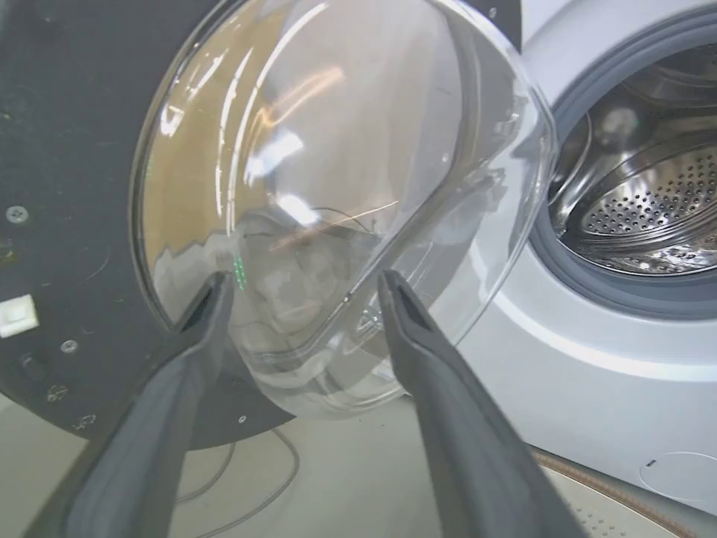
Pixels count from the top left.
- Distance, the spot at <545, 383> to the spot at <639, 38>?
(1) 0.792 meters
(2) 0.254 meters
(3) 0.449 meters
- 3
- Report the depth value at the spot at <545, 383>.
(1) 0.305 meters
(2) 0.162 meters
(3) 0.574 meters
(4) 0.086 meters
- 3
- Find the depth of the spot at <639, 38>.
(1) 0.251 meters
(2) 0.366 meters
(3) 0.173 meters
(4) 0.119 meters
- 2
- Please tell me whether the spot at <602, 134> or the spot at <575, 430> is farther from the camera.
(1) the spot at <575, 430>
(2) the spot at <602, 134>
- 2
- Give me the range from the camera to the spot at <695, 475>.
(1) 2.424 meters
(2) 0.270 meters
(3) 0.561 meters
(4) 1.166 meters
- 3
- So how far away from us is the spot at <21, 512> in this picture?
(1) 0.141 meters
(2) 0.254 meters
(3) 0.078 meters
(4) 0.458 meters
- 4
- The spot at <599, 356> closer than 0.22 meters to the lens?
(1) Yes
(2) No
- 2
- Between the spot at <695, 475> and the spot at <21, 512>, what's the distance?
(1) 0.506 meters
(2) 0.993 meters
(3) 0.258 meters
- 2
